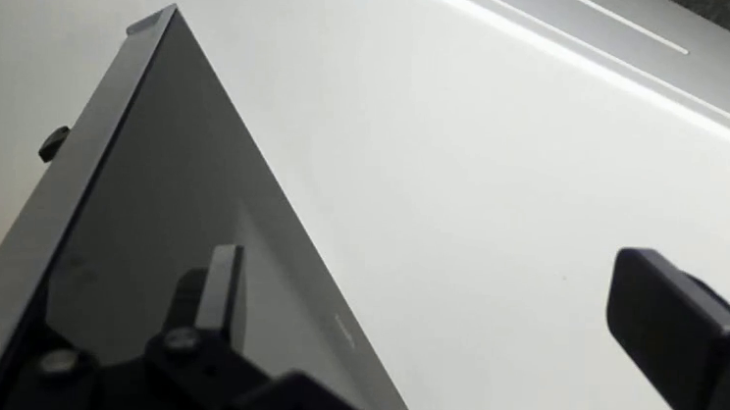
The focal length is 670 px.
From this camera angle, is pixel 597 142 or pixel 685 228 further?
pixel 685 228

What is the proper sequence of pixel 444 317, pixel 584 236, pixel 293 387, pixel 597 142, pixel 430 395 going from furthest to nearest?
1. pixel 430 395
2. pixel 444 317
3. pixel 584 236
4. pixel 597 142
5. pixel 293 387

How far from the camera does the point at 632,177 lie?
0.36m

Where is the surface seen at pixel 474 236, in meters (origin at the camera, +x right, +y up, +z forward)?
(0.058, -0.017, 0.369)

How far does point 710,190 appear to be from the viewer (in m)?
0.36

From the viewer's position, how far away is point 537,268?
15.15 inches

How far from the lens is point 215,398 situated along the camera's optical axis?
0.317 feet

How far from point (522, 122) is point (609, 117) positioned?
0.136 feet

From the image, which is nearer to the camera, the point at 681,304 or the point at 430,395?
the point at 681,304

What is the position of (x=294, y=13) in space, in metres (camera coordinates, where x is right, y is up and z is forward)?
(-0.031, 0.084, 0.291)

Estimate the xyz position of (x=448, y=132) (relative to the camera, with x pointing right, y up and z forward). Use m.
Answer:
(0.040, 0.035, 0.332)

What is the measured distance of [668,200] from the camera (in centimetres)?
36.6

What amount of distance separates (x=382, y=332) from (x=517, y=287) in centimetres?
8.1

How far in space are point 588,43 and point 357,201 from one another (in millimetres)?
151

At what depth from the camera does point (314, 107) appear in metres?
0.32

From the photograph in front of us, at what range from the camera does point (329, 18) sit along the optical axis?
294 millimetres

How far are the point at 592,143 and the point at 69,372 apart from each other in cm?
29.4

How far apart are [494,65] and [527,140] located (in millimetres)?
45

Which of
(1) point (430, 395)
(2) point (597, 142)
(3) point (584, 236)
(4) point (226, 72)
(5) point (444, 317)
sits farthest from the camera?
(1) point (430, 395)

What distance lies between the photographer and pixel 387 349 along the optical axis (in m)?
0.41

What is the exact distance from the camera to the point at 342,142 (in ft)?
1.08

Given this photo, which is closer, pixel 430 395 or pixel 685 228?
pixel 685 228

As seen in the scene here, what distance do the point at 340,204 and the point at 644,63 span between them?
8.04 inches
